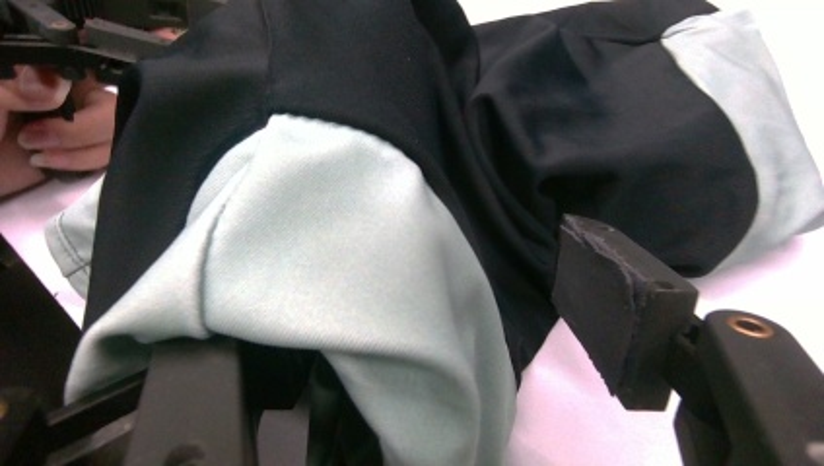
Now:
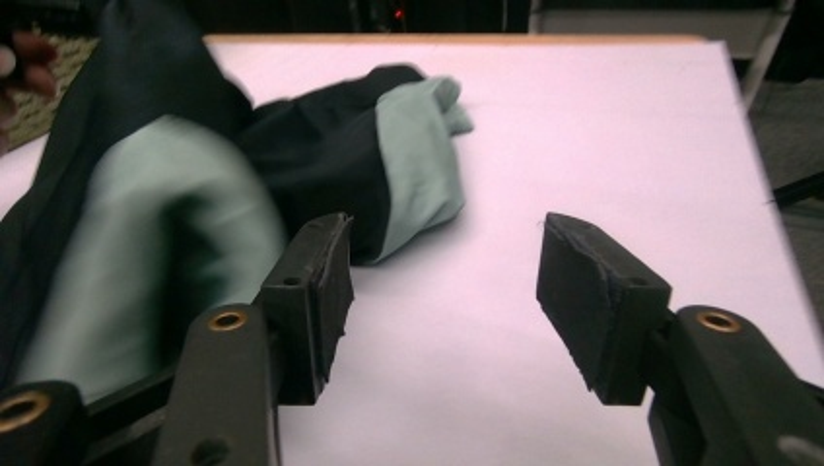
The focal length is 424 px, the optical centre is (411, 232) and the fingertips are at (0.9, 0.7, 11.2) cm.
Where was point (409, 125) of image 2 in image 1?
[739, 77]
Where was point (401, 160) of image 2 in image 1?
[751, 132]
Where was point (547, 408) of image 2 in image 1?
out of view
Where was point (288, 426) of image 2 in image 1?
out of view
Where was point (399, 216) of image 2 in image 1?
[762, 225]
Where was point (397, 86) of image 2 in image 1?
[690, 17]
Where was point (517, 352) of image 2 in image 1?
out of view
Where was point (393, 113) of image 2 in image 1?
[706, 56]
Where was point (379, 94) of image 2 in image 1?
[667, 25]
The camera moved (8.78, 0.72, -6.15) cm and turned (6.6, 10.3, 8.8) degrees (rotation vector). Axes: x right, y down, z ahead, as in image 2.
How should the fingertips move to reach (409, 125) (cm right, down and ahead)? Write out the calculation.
Same point in image 1: (739, 77)
Lens distortion: small
With the camera's turn undone = (739, 77) rotated by (-6.6, -10.3, -8.8) degrees = (603, 107)
Shift in x = 603 - 409 = 194 px
Pixels from centre = 603 - 411 = 192 px
Depth = (focal length · move right - pixels from centre · move ahead) / shift = (424 · 8.78 - 192 · (-6.15)) / 194 = (3722.72 - (-1180.8)) / 194 = 4903.52 / 194 = 25.3 cm
Right of the camera = (x - centre x) · depth / focal length = (409 - 411) · 25.3 / 424 = -0.1 cm
Down from the camera = (y - centre y) · depth / focal length = (125 - 232) · 25.3 / 424 = -6.4 cm
Offset = (right, down, depth) - fingertips = (-0.1, -6.4, 25.3) - (0.9, 0.7, 11.2) = (-1.0, -7.1, 14.1) cm
Would closing now pinch that exact spot? no
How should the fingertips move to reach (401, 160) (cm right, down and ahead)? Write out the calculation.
Same point in image 1: (751, 132)
Lens distortion: small
With the camera's turn undone = (751, 132) rotated by (-6.6, -10.3, -8.8) degrees = (622, 152)
Shift in x = 622 - 401 = 221 px
Pixels from centre = 622 - 411 = 211 px
Depth = (focal length · move right - pixels from centre · move ahead) / shift = (424 · 8.78 - 211 · (-6.15)) / 221 = (3722.72 - (-1297.65)) / 221 = 5020.37 / 221 = 22.7 cm
Right of the camera = (x - centre x) · depth / focal length = (401 - 411) · 22.7 / 424 = -0.5 cm
Down from the camera = (y - centre y) · depth / focal length = (160 - 232) · 22.7 / 424 = -3.9 cm
Offset = (right, down, depth) - fingertips = (-0.5, -3.9, 22.7) - (0.9, 0.7, 11.2) = (-1.4, -4.6, 11.5) cm
Would closing now pinch that exact spot? no
